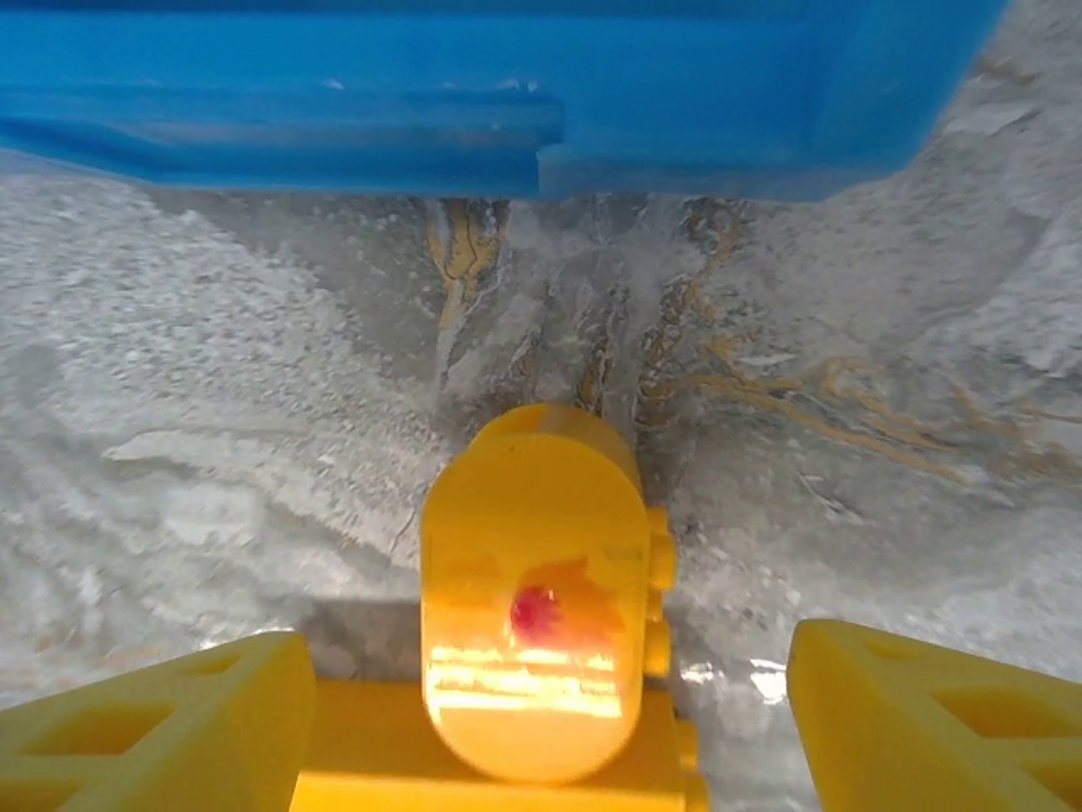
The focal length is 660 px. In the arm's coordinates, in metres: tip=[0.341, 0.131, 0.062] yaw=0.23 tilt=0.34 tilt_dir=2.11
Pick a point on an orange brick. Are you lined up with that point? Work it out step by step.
Orange brick: at (540, 591)
Where the gripper would land: (560, 610)
Offset right in the image ~ -0.003 m
Offset up in the image ~ 0.004 m
Image right, in the arm's axes = (cos(yaw), sin(yaw)) = (cos(0.23), sin(0.23)) = (0.974, 0.228)
Image up, in the arm's axes = (-sin(yaw), cos(yaw)) = (-0.228, 0.974)
Move = offset right * image right + offset up * image up = -0.003 * (0.974, 0.228) + 0.004 * (-0.228, 0.974) = (-0.004, 0.003) m
Goal = tip + move = (0.341, 0.131) + (-0.004, 0.003) = (0.337, 0.134) m
Distance to move = sqrt((-0.004)**2 + 0.003**2) = 0.005 m
Lined up (within 0.02 m)? 0.005 < 0.02, so yes
